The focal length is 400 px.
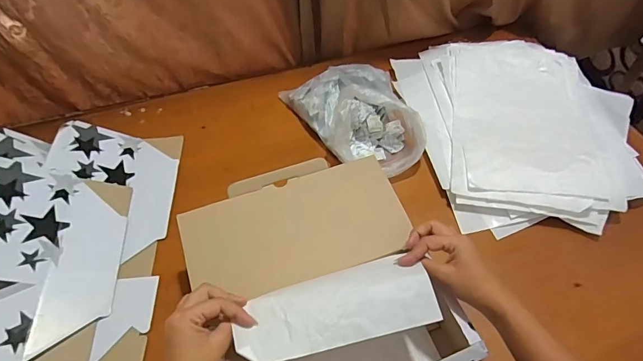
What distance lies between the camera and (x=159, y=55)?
2.476 ft

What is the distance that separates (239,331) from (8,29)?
0.601 metres

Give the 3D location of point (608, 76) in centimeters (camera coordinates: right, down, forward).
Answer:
(116.2, -41.9, 157.8)

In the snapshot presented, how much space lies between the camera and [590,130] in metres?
0.695

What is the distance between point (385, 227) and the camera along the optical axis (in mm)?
512

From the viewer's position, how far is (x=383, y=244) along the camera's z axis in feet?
1.644

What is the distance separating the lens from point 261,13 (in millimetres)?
739

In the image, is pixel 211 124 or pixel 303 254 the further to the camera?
pixel 211 124

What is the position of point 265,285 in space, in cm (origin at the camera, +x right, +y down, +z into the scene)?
(-6.8, 12.8, 49.0)

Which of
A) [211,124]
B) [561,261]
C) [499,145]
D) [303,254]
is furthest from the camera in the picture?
[211,124]

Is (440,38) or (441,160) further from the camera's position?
(440,38)

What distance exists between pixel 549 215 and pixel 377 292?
337mm

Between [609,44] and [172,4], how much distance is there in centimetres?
158.7

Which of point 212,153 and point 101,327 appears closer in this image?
point 101,327

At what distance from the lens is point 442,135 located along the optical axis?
71.2cm

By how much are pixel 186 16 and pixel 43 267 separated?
44.9 centimetres

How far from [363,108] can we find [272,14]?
249 mm

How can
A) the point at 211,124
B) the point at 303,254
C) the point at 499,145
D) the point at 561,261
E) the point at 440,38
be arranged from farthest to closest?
1. the point at 440,38
2. the point at 211,124
3. the point at 499,145
4. the point at 561,261
5. the point at 303,254

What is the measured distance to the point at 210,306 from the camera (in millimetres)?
393

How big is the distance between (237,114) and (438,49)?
1.420 ft

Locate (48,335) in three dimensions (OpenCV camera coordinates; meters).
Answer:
(-0.341, 0.194, 0.515)

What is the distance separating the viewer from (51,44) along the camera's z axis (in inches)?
26.52

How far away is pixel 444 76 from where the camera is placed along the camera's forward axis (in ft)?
2.582
